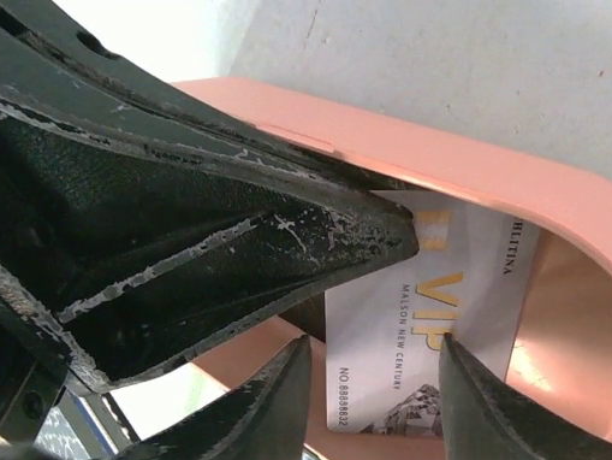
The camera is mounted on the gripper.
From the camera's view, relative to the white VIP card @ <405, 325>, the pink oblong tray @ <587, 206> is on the right.
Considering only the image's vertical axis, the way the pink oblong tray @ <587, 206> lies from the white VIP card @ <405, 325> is up.
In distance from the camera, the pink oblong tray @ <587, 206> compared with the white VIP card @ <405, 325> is closer.
